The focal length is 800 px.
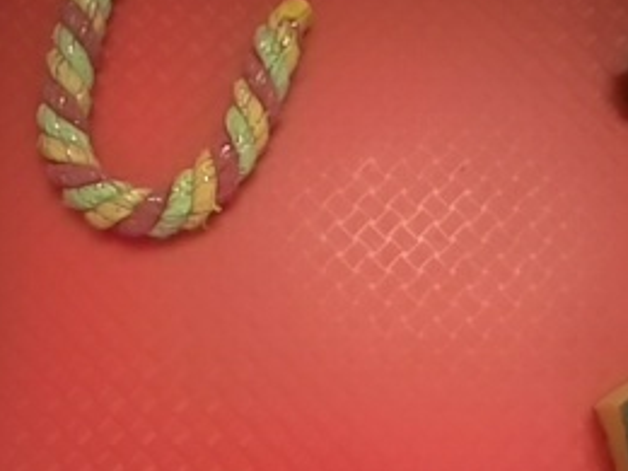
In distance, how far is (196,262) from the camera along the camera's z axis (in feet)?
0.967

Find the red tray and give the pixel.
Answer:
(353, 469)

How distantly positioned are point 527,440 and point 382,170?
0.112 metres

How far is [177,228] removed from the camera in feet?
0.962

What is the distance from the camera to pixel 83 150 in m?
0.301

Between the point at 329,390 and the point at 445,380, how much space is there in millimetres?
42

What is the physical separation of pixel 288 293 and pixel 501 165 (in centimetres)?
9.2

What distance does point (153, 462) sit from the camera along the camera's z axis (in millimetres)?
279

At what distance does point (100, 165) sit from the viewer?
0.303 meters

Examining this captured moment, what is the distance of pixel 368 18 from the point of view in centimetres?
31.5

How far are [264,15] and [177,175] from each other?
7.0cm

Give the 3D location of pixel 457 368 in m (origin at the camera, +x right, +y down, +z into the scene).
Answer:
(0.051, 0.047, 0.283)

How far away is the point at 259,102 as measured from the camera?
30.3 centimetres

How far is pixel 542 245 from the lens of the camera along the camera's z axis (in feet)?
0.961

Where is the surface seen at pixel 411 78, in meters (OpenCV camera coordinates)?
(0.037, -0.059, 0.309)

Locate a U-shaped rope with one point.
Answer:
[68, 83]
